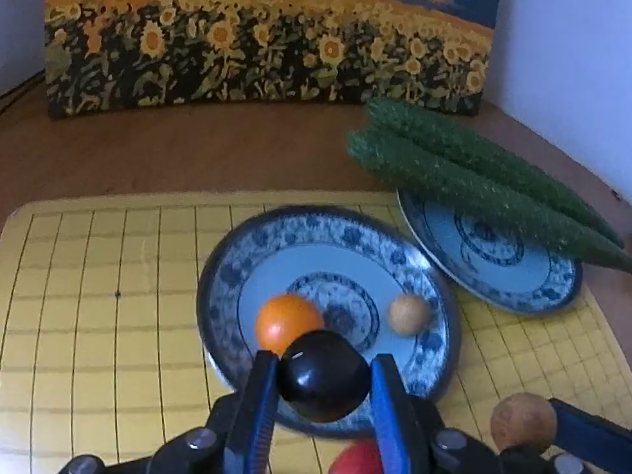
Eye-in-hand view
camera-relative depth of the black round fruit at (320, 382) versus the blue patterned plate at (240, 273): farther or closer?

Closer.

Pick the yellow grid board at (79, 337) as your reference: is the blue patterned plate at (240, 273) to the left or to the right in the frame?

Right.

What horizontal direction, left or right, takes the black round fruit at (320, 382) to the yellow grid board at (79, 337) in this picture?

Left.

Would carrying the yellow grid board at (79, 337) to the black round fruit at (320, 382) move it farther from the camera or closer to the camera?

Closer.

